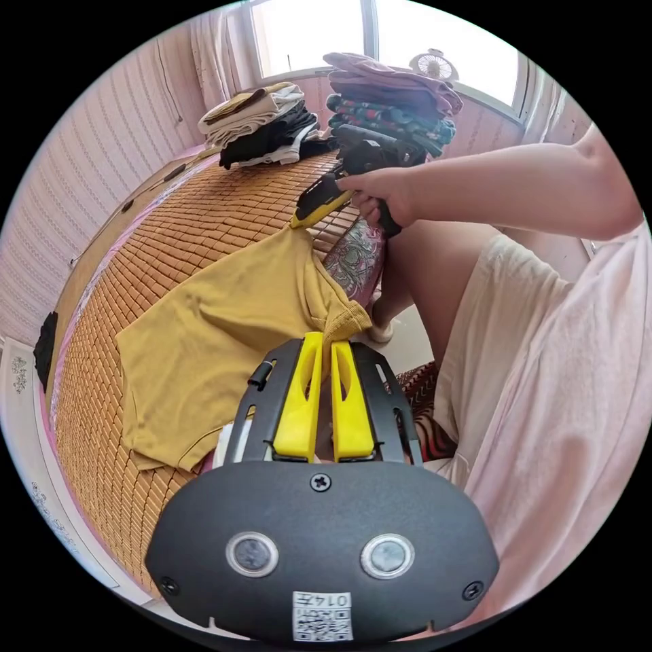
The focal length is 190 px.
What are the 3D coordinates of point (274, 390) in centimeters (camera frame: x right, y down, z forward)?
(-2.4, 2.5, 7.8)

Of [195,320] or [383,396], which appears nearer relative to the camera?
[383,396]

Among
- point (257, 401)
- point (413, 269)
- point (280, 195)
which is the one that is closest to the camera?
point (257, 401)

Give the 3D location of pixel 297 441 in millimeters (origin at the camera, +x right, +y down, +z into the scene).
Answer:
(-12, 39, 61)

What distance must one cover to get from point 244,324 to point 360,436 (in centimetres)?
19.7

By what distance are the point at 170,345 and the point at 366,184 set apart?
1.098 feet

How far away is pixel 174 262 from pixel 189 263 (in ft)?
0.177

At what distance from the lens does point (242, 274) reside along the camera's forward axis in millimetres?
252

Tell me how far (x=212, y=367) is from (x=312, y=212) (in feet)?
0.821

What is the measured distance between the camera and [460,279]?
19.5 cm

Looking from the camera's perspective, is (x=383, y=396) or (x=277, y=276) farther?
(x=277, y=276)

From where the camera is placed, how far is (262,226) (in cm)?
33.1

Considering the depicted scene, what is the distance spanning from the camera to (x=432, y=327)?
251mm

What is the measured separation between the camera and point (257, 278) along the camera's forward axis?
0.829ft

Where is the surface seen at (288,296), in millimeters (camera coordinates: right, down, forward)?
(-53, -45, 241)

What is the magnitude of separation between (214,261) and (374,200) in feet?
0.941

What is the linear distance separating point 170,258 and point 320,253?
1.129 ft

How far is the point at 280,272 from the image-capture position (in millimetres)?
256

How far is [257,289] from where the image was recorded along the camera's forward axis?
0.246m

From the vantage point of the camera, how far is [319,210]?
0.787 ft

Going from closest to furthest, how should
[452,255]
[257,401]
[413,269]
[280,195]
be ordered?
[257,401], [452,255], [413,269], [280,195]

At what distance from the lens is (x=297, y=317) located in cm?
22.9

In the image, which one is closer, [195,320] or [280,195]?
[195,320]
